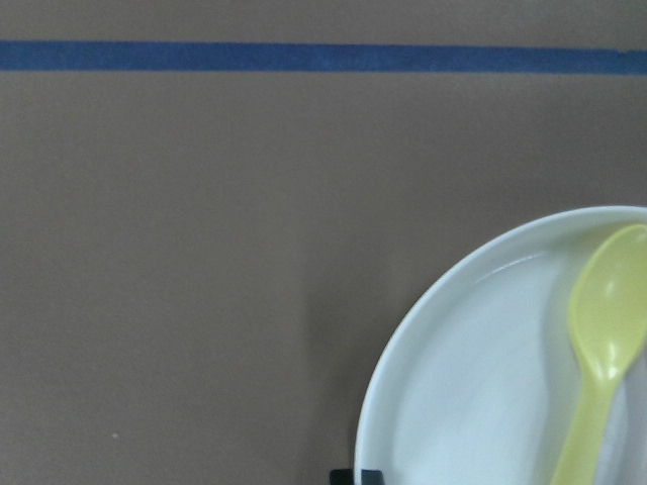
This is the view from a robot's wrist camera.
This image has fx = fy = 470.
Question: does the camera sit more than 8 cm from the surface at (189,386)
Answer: yes

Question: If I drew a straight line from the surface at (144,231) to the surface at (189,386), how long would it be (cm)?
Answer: 5 cm

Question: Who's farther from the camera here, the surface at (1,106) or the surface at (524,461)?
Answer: the surface at (524,461)

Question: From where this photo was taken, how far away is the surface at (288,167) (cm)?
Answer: 16 cm

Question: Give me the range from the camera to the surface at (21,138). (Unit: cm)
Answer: 15 cm

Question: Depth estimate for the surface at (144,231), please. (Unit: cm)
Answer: 16 cm

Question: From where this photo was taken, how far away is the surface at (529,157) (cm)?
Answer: 17 cm

